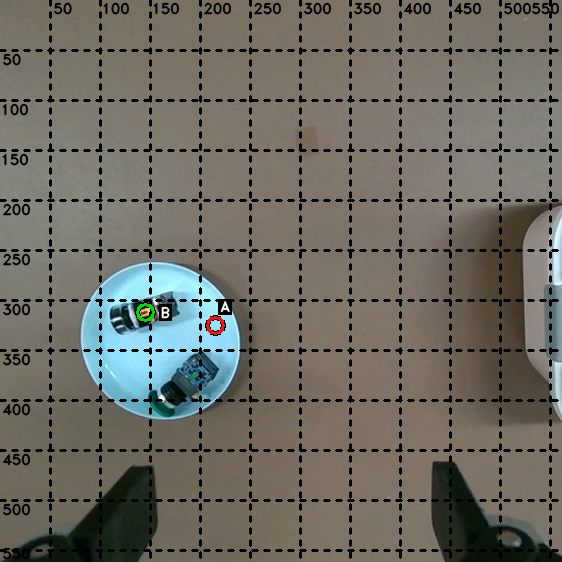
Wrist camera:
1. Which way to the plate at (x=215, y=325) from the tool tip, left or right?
left
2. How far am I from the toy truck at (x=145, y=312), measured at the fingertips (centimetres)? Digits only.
39.8
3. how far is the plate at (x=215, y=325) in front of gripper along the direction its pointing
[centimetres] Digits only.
38.1
